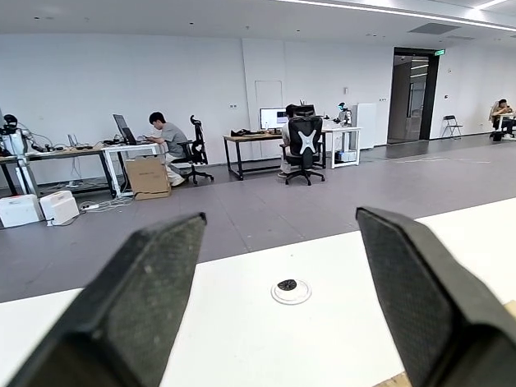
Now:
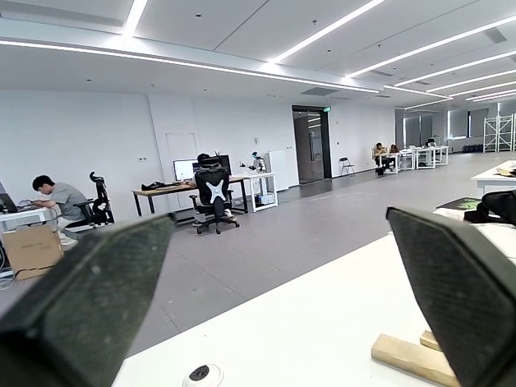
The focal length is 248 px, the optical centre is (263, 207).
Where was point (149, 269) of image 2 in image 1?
on the gripper
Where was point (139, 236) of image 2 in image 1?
on the gripper
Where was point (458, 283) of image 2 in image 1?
on the gripper
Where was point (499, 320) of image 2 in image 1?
on the gripper
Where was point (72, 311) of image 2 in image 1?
on the gripper
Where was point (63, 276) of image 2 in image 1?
on the gripper
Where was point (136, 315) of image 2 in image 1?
on the gripper
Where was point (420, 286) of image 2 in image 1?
on the gripper
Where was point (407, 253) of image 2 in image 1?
on the gripper
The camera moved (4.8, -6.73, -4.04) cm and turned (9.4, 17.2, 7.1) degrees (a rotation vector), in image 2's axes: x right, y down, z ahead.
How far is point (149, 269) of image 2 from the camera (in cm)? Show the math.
In image 1: it moves with the camera, so can't triangulate
Depth ≈ 7.5 cm
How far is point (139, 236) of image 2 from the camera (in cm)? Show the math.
In image 1: it moves with the camera, so can't triangulate
Depth ≈ 7.1 cm
